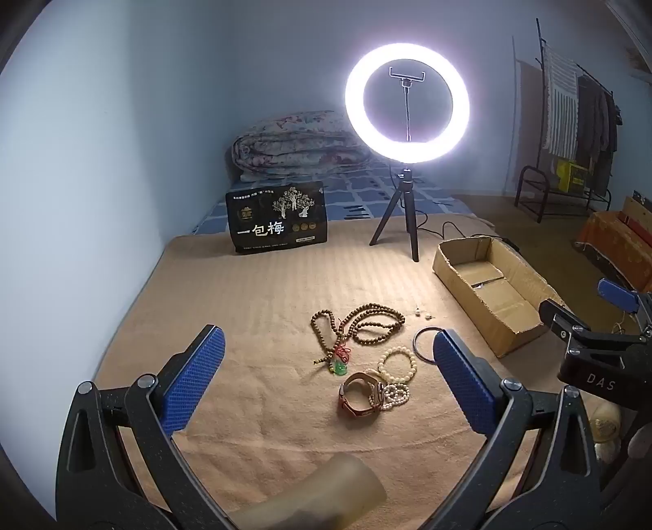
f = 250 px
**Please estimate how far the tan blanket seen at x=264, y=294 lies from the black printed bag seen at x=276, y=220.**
~192 millimetres

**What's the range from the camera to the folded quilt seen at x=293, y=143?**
~1141 millimetres

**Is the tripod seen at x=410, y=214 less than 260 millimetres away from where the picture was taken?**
no

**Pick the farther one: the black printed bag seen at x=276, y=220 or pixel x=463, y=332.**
the black printed bag seen at x=276, y=220

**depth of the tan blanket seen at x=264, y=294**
~475 millimetres

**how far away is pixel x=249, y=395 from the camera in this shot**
~296 millimetres

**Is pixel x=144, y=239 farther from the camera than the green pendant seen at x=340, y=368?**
yes

